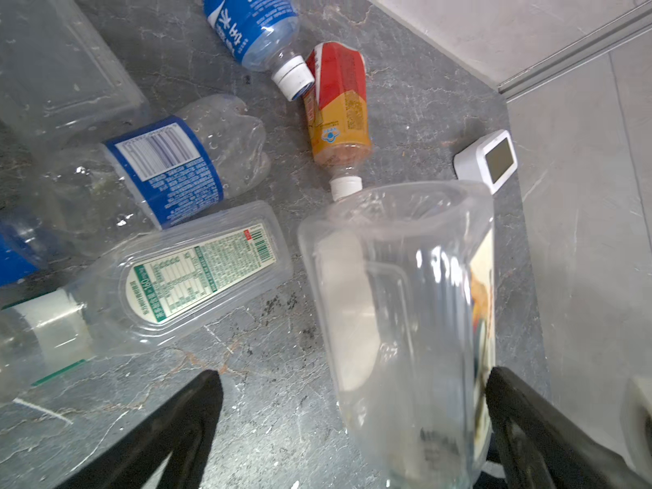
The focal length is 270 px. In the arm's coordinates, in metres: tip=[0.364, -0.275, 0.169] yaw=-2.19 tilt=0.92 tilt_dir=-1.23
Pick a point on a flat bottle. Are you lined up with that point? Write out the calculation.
Flat bottle: pixel (192, 271)
Where the gripper would land, going straight down: (232, 344)
Error right in the image: about -0.041 m
Error up in the image: about 0.044 m
Image right, in the arm's axes = (cos(yaw), sin(yaw)) = (cos(-2.19), sin(-2.19)) = (-0.580, -0.814)
Image up, in the arm's axes = (-sin(yaw), cos(yaw)) = (0.814, -0.580)
Move = error right * image right + error up * image up = -0.041 * (-0.580, -0.814) + 0.044 * (0.814, -0.580) = (0.060, 0.008) m
New position = tip + move = (0.364, -0.275) + (0.060, 0.008) = (0.424, -0.267) m
Distance to move = sqrt(0.060^2 + 0.008^2) = 0.061 m
Lined up (within 0.02 m)? 0.061 >= 0.02, so no
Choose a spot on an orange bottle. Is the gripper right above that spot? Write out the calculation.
Orange bottle: pixel (339, 110)
Where the gripper would land, going straight down: (232, 344)
Error right in the image: about 0.058 m
Error up in the image: about 0.185 m
Image right, in the arm's axes = (cos(yaw), sin(yaw)) = (cos(-2.19), sin(-2.19)) = (-0.580, -0.814)
Image up, in the arm's axes = (-sin(yaw), cos(yaw)) = (0.814, -0.580)
Move = error right * image right + error up * image up = 0.058 * (-0.580, -0.814) + 0.185 * (0.814, -0.580) = (0.117, -0.155) m
New position = tip + move = (0.364, -0.275) + (0.117, -0.155) = (0.481, -0.430) m
Distance to move = sqrt(0.117^2 + (-0.155)^2) = 0.194 m
Lined up (within 0.02 m)? 0.194 >= 0.02, so no
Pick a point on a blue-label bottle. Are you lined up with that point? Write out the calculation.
Blue-label bottle: pixel (167, 169)
Where the gripper would land, going straight down: (232, 344)
Error right in the image: about -0.060 m
Error up in the image: about 0.097 m
Image right, in the arm's axes = (cos(yaw), sin(yaw)) = (cos(-2.19), sin(-2.19)) = (-0.580, -0.814)
Image up, in the arm's axes = (-sin(yaw), cos(yaw)) = (0.814, -0.580)
Move = error right * image right + error up * image up = -0.060 * (-0.580, -0.814) + 0.097 * (0.814, -0.580) = (0.114, -0.007) m
New position = tip + move = (0.364, -0.275) + (0.114, -0.007) = (0.478, -0.282) m
Distance to move = sqrt(0.114^2 + (-0.007)^2) = 0.114 m
Lined up (within 0.02 m)? 0.114 >= 0.02, so no
